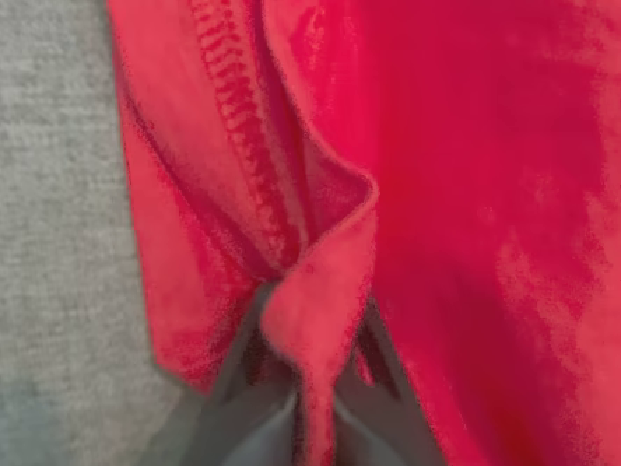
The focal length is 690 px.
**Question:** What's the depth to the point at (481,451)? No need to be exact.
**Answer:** From the viewpoint of this photo, the point at (481,451) is 10 centimetres away.

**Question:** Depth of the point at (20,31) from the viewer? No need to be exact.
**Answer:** The point at (20,31) is at a depth of 9 centimetres.

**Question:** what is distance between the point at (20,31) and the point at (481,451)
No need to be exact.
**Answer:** Straight-line distance, the point at (20,31) to the point at (481,451): 9 centimetres.

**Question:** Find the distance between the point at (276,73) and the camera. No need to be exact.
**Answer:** The distance from the camera to the point at (276,73) is 11 centimetres.

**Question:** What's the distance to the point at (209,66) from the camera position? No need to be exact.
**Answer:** The range from the camera to the point at (209,66) is 11 centimetres.

